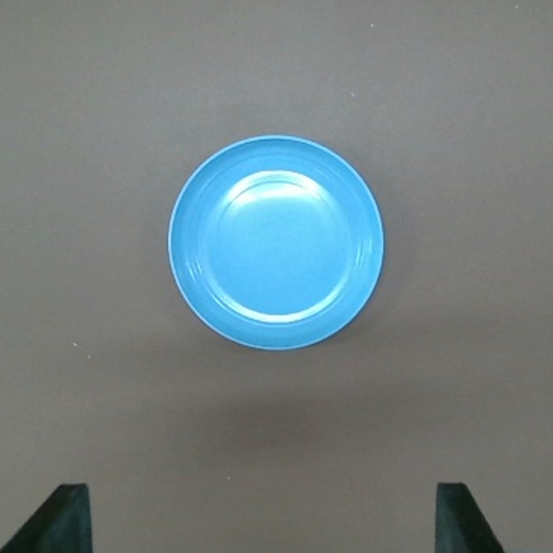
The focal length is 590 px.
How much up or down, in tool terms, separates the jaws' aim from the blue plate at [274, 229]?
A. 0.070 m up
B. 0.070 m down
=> A
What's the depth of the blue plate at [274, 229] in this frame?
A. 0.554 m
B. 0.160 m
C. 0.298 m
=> A
